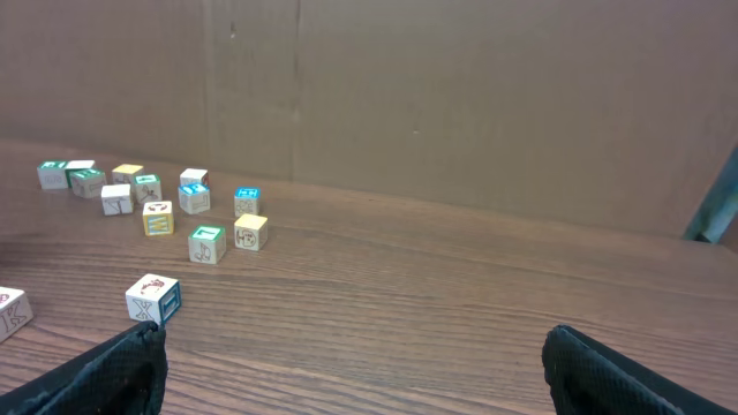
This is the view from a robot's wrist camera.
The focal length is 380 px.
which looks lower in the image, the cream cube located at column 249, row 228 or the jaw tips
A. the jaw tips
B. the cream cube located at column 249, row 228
A
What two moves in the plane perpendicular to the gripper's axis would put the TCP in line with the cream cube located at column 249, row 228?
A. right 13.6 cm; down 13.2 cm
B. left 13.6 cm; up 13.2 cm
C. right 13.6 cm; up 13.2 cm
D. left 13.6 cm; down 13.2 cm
D
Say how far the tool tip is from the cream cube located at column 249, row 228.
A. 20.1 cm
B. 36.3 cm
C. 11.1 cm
B
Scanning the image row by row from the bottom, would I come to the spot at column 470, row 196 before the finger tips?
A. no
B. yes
A
